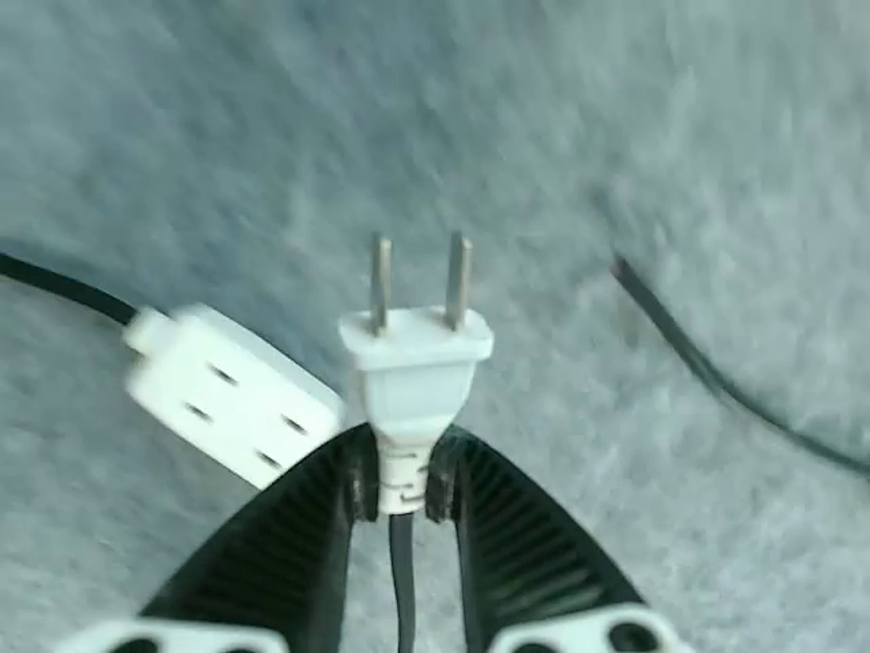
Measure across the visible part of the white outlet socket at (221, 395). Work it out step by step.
Actual span ≈ 3.2 cm
Endpoints: (189, 443), (260, 338)
Apparent span = √((260 - 189)² + (443 - 338)²) = 127 px
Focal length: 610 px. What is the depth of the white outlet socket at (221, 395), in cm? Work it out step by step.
Distance from the camera = focal length × actual span / apparent span = 610 × 3.2 / 127 = 15.4 cm
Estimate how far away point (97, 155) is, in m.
0.161
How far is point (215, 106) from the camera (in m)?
0.161
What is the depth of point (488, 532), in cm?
9.7
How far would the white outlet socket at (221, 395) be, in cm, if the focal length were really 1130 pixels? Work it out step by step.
Distance from the camera = focal length × actual span / apparent span = 1130 × 3.2 / 127 = 28.5 cm
